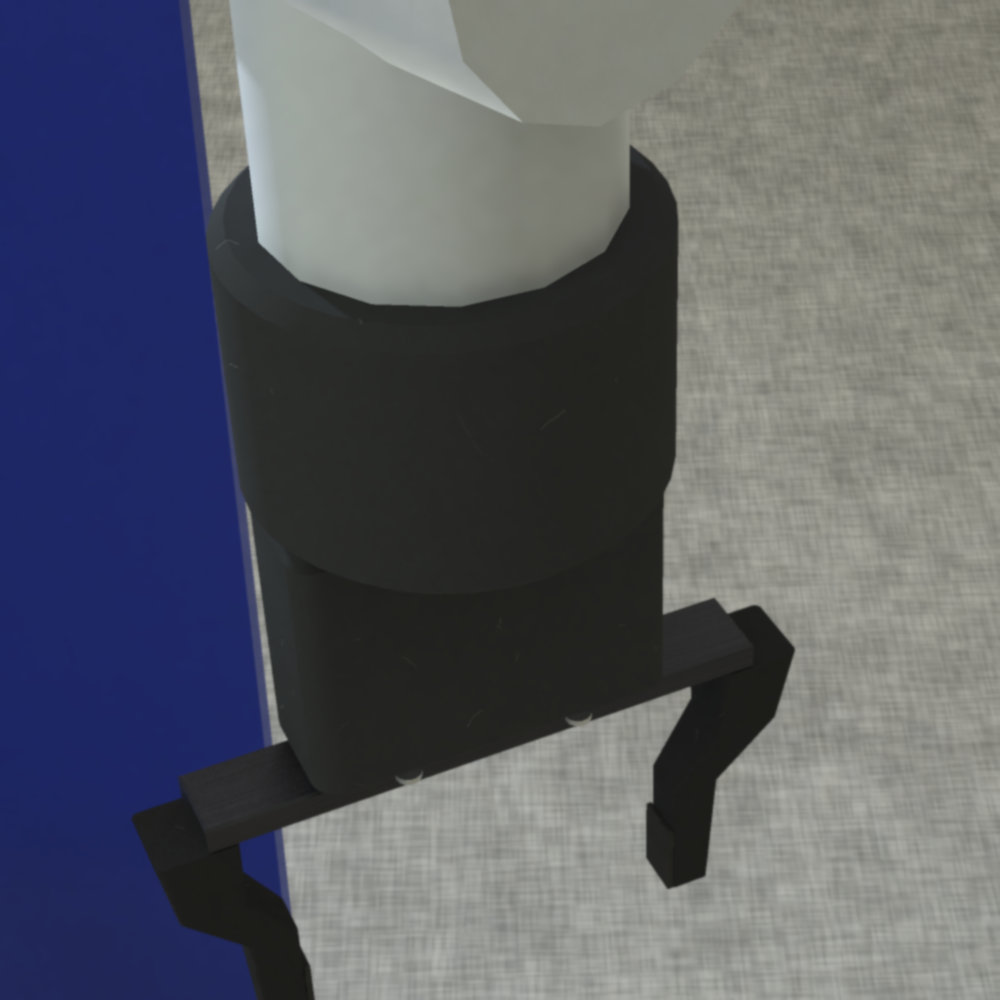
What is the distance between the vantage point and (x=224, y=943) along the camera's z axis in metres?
0.892

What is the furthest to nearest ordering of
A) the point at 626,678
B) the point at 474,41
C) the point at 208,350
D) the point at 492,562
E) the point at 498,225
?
the point at 208,350 > the point at 626,678 > the point at 492,562 > the point at 498,225 > the point at 474,41

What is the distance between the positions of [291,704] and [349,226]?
0.351ft

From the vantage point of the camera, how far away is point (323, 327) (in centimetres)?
34.0

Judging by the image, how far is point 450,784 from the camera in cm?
209.4

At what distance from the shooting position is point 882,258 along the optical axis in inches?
108.38

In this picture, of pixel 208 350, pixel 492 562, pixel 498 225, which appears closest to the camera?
pixel 498 225

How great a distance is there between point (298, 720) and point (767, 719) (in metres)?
0.102

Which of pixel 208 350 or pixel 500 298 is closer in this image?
pixel 500 298

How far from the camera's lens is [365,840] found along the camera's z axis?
6.701 feet

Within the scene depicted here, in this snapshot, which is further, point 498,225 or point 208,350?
point 208,350

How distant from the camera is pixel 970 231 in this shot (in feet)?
9.171

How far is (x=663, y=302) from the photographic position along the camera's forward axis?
0.358 m

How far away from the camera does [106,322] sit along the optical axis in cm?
71.0

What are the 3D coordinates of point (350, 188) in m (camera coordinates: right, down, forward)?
(-0.021, -0.044, 0.331)

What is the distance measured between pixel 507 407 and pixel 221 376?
0.390m

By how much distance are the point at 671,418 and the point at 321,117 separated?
0.084 m

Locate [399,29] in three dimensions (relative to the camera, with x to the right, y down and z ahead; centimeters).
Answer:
(-1.3, -6.0, 29.4)

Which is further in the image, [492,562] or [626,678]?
[626,678]

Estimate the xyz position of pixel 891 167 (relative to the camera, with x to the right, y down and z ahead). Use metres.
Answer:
(0.492, -0.418, 2.914)

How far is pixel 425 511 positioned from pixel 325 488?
0.054 ft

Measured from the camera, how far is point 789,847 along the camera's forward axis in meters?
2.027

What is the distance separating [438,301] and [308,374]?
23 millimetres
